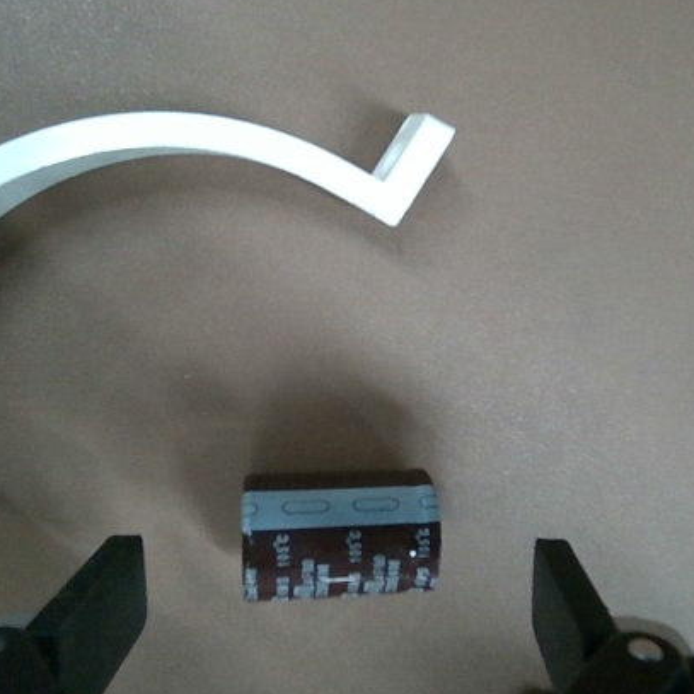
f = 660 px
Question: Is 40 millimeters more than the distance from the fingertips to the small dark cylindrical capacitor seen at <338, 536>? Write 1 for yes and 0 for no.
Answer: 1

